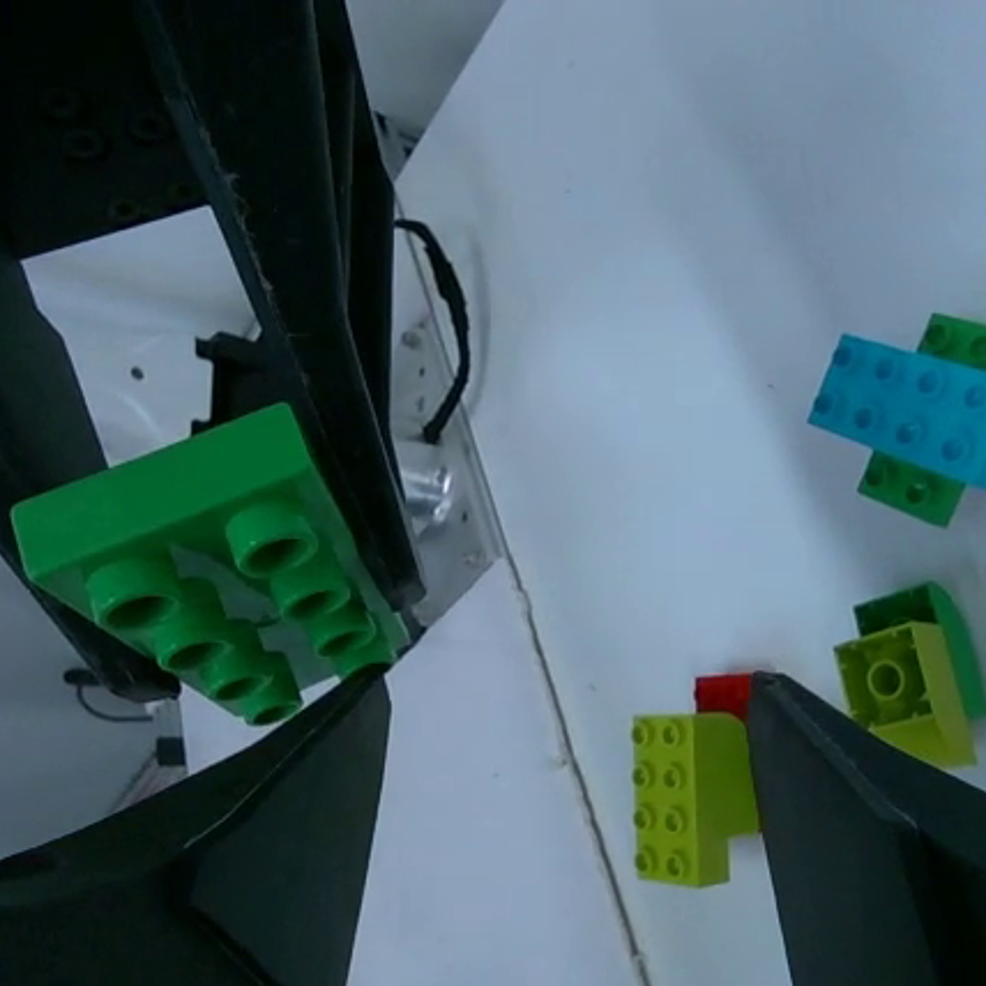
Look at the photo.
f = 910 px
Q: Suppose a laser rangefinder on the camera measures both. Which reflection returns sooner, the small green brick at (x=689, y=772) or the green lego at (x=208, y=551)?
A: the green lego
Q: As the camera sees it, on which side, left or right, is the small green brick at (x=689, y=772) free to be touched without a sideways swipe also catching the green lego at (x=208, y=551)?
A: right
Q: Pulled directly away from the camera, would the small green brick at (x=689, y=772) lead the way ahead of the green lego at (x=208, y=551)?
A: yes
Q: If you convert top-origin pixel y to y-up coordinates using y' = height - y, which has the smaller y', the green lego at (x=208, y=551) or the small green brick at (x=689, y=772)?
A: the small green brick
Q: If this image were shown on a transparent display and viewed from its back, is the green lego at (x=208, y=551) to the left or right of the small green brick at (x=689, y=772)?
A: right
